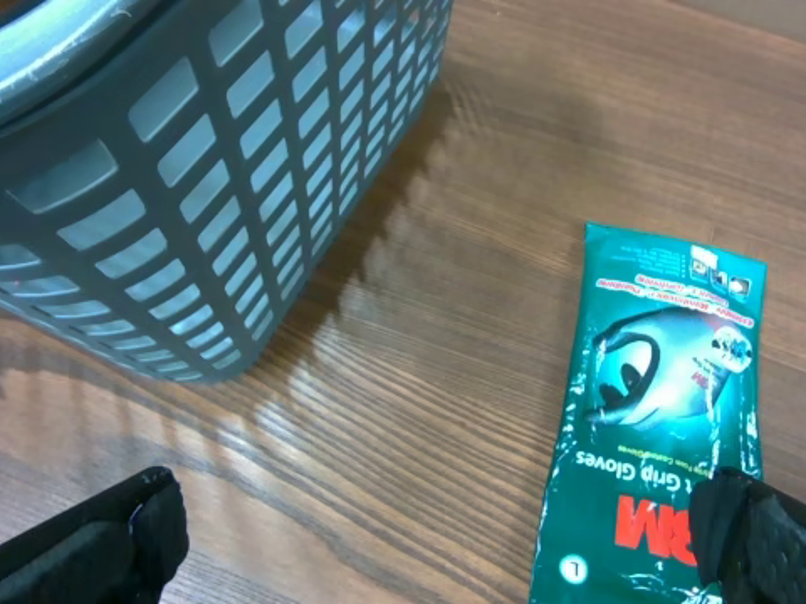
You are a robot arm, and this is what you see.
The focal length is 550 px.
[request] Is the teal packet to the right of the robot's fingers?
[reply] yes
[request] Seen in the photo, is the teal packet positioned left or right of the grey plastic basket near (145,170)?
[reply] right
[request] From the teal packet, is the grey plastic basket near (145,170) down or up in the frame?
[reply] up
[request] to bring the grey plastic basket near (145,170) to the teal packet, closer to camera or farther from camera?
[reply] farther
